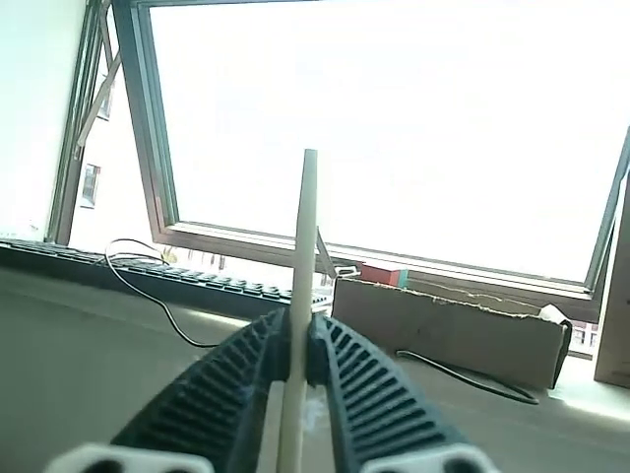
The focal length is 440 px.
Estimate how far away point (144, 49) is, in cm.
73.6
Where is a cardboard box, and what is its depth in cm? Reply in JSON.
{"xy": [443, 325], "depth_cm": 34.0}
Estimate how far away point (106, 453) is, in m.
0.069
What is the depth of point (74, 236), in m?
0.711
